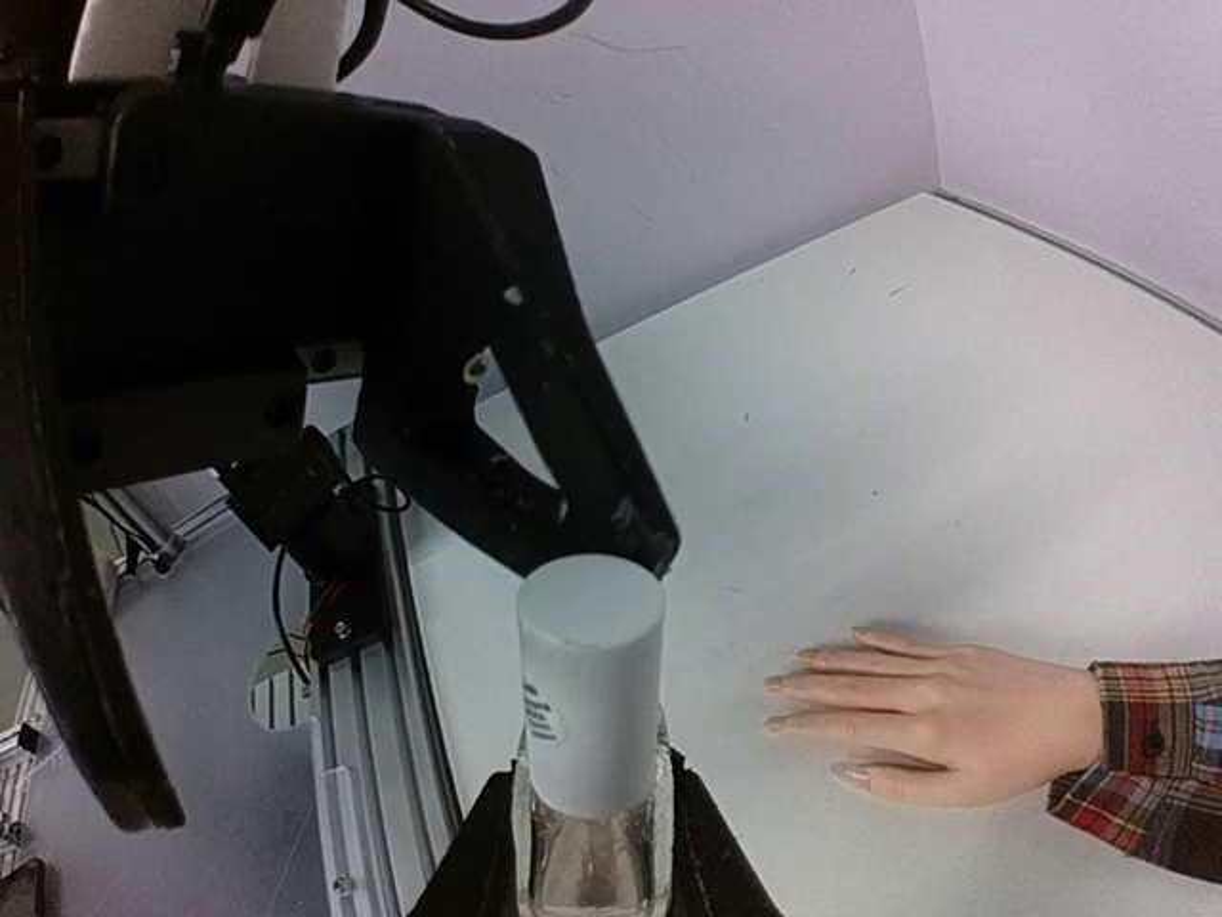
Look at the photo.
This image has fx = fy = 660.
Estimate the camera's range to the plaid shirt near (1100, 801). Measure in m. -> Roughly 0.209 m.
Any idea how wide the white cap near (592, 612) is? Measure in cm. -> 1.5 cm or so.
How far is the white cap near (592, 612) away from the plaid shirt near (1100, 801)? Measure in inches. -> Just about 11.9 in.
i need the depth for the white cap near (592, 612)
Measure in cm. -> About 6.7 cm from the camera.
